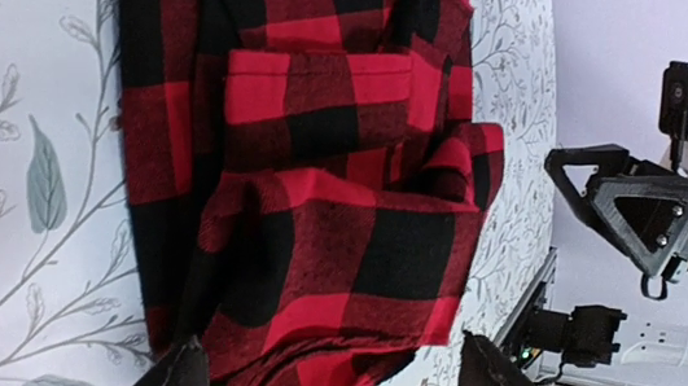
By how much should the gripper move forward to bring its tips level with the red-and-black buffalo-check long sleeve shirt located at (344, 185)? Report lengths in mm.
roughly 64 mm
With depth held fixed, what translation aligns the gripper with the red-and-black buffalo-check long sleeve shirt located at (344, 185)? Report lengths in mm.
right by 3 mm, up by 8 mm
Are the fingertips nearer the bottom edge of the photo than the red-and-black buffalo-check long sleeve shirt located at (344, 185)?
yes
